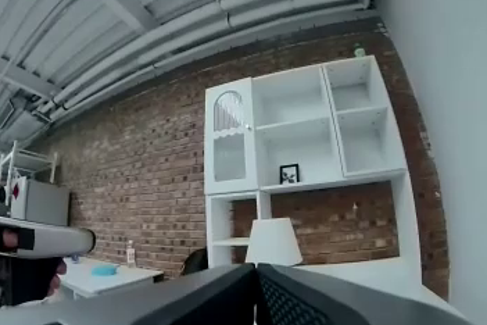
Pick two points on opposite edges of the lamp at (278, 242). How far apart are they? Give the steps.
True span ≈ 18.5 cm
Endpoints: (247, 242), (297, 242)
Span in the image = 297 - 247 = 50 px
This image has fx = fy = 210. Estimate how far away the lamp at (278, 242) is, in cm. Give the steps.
Distance from the camera = focal length * true span / span in the image = 210 * 18.5 / 50 = 77.7 cm
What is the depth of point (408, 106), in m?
1.160
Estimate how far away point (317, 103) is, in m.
1.268
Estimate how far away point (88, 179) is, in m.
1.921
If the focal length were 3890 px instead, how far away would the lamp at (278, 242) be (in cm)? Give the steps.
Distance from the camera = focal length * true span / span in the image = 3890 * 18.5 / 50 = 1439.3 cm
